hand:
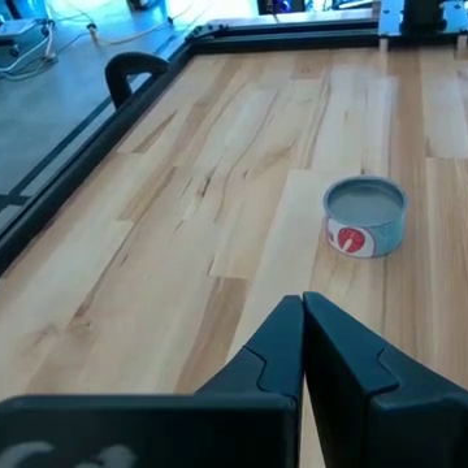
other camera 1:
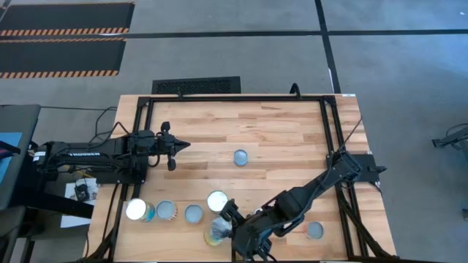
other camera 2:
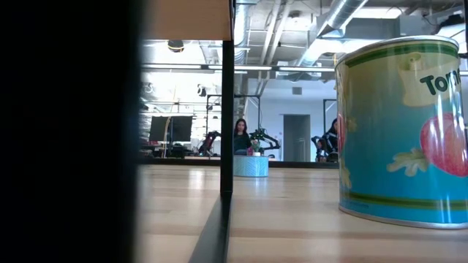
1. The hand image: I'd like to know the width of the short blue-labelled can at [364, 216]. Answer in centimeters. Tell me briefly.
Something like 6.0 centimeters.
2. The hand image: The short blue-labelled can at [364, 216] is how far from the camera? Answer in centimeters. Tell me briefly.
Roughly 33.2 centimeters from the viewpoint.
